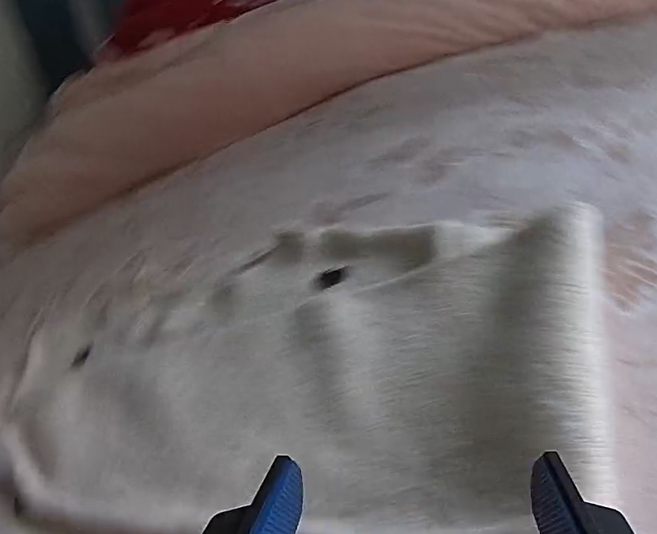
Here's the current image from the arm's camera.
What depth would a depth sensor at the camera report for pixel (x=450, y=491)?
16.0 centimeters
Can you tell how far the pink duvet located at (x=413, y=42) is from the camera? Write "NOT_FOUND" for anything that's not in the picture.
68.0 centimeters
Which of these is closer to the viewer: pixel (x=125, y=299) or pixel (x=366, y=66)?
pixel (x=125, y=299)
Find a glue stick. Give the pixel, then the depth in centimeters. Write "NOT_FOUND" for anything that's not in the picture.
NOT_FOUND
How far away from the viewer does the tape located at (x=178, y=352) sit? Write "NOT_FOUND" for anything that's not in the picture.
NOT_FOUND
